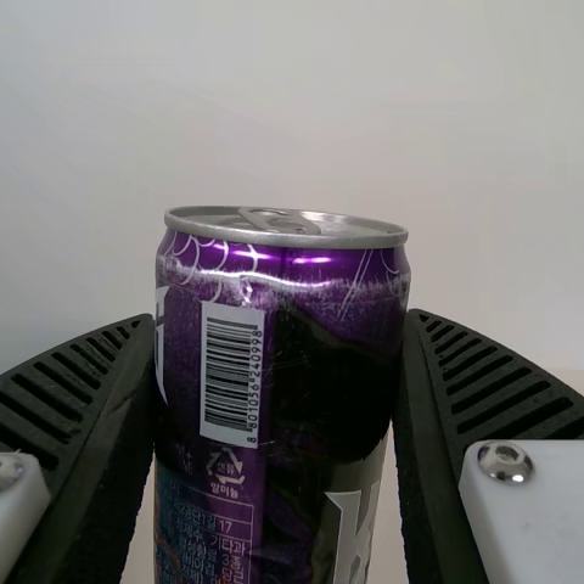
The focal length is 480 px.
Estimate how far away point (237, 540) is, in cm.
9.5
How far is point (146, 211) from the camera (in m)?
0.295
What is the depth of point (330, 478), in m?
0.097
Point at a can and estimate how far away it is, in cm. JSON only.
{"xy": [287, 402], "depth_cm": 9.0}
